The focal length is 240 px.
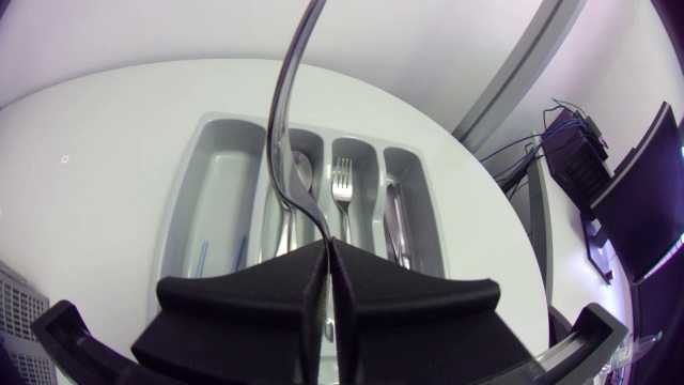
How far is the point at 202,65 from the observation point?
0.396 meters

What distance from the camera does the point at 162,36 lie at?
34.9cm

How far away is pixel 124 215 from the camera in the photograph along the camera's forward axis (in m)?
0.206

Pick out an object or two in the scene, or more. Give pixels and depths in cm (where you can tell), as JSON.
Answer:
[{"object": "fork", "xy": [285, 127]}, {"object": "organizer", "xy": [214, 183], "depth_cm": 26.6}, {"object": "spoon", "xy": [294, 170]}, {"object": "knife", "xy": [394, 218], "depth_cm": 30.3}]

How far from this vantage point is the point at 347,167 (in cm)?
31.2

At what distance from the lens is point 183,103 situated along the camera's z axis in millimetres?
328

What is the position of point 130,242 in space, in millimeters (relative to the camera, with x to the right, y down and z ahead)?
(-223, 69, 194)

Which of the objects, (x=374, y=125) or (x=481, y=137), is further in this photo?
(x=481, y=137)

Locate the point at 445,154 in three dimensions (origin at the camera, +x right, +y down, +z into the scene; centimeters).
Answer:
(21.5, -4.9, 42.8)

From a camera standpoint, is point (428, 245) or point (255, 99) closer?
point (428, 245)

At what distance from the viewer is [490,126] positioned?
1.404 feet

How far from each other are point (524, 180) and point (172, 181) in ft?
4.123

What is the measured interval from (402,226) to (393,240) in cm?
2.5

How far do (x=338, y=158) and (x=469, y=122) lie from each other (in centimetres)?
35.2

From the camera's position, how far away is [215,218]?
9.58 inches

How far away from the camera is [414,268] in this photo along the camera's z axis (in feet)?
0.864

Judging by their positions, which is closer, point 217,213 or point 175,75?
point 217,213

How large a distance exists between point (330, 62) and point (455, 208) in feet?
1.367
